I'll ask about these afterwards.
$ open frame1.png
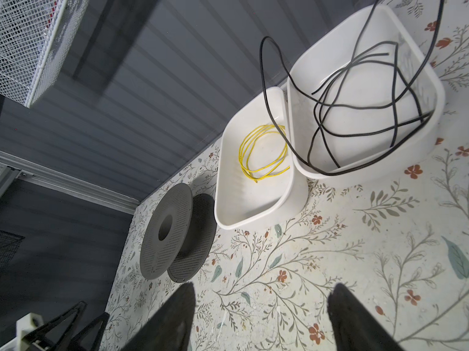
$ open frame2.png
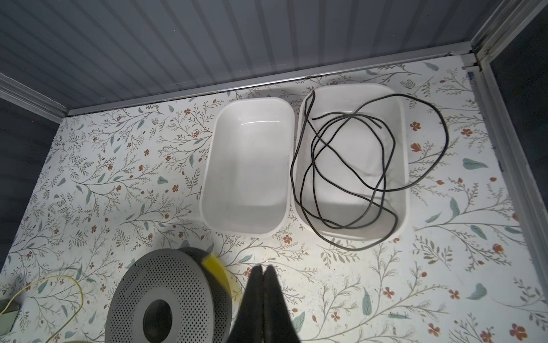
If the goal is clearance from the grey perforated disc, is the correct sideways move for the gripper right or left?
right

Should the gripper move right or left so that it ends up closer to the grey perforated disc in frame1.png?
left

